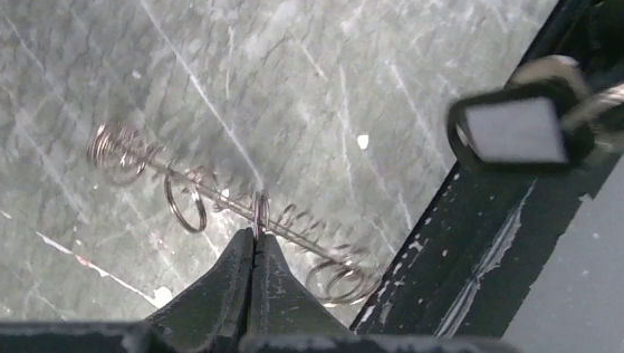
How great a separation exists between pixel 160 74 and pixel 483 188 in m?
0.256

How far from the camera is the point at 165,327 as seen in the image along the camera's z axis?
0.076 meters

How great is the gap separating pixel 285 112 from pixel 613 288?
1.096 feet

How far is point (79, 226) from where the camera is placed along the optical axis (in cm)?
29.1

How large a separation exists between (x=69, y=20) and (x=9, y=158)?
9.0 centimetres

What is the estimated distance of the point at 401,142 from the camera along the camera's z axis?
36.2cm

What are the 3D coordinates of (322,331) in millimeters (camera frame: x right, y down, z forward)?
(2, 25, 77)

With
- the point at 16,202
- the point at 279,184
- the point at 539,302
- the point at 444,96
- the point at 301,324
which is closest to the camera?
the point at 301,324

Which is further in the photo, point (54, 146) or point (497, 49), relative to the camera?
point (497, 49)

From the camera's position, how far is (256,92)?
32.3 cm

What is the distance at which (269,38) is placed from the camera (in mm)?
324

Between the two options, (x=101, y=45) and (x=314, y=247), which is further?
(x=314, y=247)

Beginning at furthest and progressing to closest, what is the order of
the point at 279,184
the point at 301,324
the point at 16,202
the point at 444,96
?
the point at 444,96 > the point at 279,184 > the point at 16,202 > the point at 301,324

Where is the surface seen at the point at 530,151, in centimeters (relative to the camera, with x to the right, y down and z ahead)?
(4.6, -0.5, 10.4)

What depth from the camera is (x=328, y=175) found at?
1.129ft

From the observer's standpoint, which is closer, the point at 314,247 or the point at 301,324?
the point at 301,324

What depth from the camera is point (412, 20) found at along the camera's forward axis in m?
0.358

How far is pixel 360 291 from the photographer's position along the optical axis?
14.10 inches

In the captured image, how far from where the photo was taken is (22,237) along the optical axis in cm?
28.1

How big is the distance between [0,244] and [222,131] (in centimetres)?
15.3

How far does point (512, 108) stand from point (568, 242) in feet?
1.189

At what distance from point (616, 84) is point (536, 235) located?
33.9 cm

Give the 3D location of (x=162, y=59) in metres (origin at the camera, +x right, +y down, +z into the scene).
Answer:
(-0.095, -0.074, 0.301)
